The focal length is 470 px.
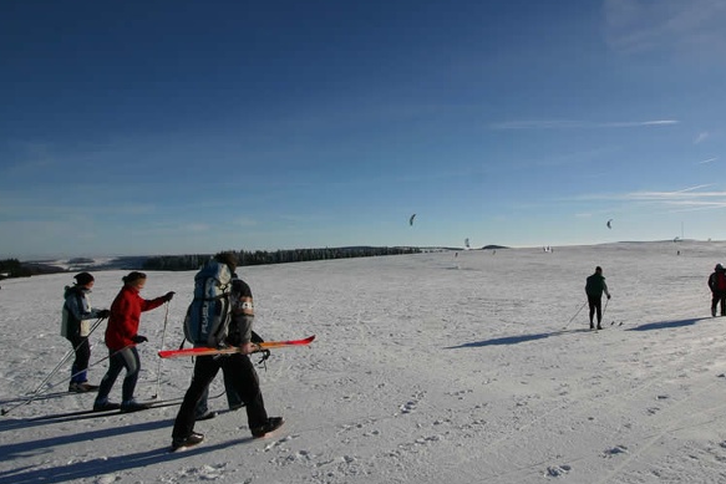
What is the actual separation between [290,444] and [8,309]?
1916 centimetres

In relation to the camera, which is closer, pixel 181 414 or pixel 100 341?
pixel 181 414

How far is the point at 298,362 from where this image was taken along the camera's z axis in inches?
368

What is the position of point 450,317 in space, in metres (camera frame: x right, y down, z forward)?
(2.84, 2.45, 14.99)

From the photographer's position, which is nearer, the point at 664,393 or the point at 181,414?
the point at 181,414

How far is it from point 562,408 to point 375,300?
556 inches

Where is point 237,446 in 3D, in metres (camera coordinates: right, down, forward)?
(-1.32, 2.20, 5.28)

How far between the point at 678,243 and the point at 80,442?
251ft

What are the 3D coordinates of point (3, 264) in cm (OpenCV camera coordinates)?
(-4159, 262, 5956)

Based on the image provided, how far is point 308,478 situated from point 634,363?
6735 mm

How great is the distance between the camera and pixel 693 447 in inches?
181

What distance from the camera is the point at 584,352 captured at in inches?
374

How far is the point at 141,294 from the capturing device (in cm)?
2455

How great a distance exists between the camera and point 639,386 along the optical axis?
22.5 ft

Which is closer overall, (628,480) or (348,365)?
(628,480)

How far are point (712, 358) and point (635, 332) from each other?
10.5 ft

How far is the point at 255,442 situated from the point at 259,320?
10201 mm

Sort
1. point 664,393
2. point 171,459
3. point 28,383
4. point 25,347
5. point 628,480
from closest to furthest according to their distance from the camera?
point 628,480, point 171,459, point 664,393, point 28,383, point 25,347

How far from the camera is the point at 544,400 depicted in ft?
21.1

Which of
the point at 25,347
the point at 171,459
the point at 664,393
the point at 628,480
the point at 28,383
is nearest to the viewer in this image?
the point at 628,480

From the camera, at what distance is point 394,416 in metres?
6.04

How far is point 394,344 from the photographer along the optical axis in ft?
36.2

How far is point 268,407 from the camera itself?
672 cm
